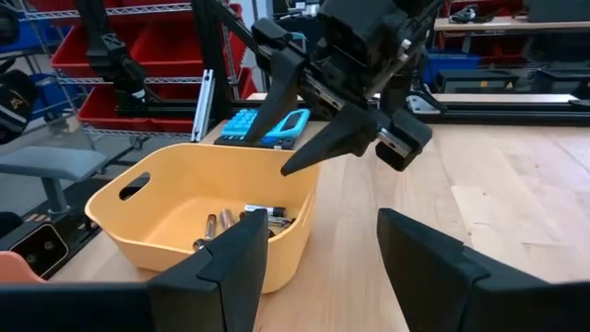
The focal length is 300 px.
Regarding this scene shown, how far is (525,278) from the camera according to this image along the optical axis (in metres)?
0.062

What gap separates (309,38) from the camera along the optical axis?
2007 mm

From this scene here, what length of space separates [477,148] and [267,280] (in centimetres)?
37.9

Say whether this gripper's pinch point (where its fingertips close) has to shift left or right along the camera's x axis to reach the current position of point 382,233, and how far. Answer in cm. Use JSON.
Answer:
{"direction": "right", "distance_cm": 1.8}

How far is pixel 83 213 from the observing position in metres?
0.337

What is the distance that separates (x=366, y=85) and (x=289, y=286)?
7.19 inches

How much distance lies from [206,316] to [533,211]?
385 millimetres

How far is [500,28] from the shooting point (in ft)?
6.823

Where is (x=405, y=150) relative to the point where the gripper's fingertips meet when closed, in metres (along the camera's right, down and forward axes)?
(0.072, -0.032, 0.121)

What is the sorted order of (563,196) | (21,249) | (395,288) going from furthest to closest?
1. (563,196)
2. (21,249)
3. (395,288)

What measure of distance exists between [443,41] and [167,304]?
300.0 cm

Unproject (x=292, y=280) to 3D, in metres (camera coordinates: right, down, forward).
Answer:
(-0.004, 0.101, 0.271)

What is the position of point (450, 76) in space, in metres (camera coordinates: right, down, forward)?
(0.935, -0.568, 1.827)

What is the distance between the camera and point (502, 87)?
1765mm

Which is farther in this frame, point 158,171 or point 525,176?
point 525,176

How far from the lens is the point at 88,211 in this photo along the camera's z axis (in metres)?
0.251

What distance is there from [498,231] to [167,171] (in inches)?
14.31

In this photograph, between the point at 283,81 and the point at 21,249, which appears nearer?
the point at 283,81

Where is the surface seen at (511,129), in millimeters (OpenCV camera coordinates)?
(355, -65, 495)

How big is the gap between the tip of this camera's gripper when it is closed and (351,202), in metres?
0.257

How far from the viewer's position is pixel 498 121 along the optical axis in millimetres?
508

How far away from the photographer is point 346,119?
0.767 ft

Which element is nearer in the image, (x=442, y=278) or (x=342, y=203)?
(x=442, y=278)

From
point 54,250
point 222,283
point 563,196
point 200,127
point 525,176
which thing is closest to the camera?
point 222,283

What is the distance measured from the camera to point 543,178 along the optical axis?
37.4 centimetres

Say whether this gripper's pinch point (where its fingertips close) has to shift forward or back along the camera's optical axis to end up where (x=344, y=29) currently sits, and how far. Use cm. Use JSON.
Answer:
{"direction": "forward", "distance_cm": 9.8}

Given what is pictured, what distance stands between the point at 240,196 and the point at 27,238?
0.663ft
